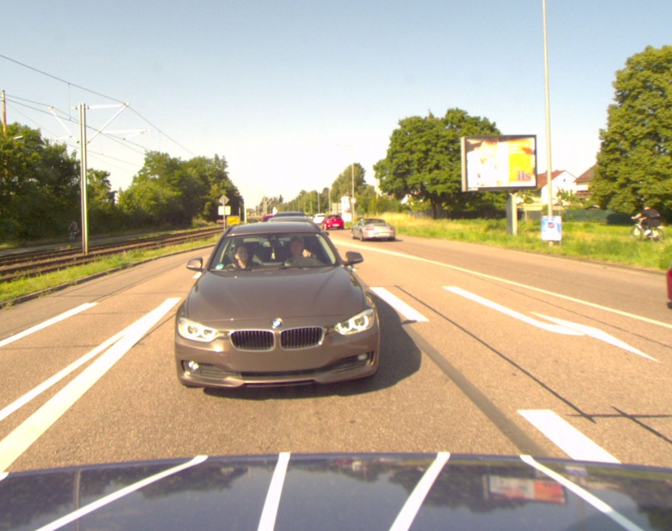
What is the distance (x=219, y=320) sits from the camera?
3.91 meters

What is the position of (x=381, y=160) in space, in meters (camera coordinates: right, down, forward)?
(5.98, -15.00, 66.27)

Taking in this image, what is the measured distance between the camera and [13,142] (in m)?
28.6

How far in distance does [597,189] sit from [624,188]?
295 cm

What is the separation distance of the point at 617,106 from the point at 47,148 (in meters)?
48.8

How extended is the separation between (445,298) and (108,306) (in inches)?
260

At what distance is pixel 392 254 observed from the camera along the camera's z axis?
18608mm

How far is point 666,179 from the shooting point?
128 feet

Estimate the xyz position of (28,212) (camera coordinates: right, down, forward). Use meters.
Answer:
(-22.94, -3.93, 32.42)

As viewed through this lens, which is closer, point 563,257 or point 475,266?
point 475,266

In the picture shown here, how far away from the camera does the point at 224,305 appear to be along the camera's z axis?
4.08 meters

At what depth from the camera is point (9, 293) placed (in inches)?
383

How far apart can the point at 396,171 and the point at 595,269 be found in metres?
54.2

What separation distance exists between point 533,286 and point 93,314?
9.17 metres

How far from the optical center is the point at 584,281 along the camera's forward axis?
12315 millimetres

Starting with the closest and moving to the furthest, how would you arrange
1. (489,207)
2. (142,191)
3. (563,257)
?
(563,257) < (142,191) < (489,207)

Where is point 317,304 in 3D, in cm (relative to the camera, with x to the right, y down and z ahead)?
(-19, 32, 416)

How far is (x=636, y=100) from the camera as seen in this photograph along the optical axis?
40945 millimetres

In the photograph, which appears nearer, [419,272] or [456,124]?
[419,272]

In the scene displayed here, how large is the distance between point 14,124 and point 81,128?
54.3 ft

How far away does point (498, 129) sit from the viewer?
199 feet

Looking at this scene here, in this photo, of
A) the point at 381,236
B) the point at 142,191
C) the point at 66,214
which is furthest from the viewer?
the point at 142,191

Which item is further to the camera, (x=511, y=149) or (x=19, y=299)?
(x=511, y=149)
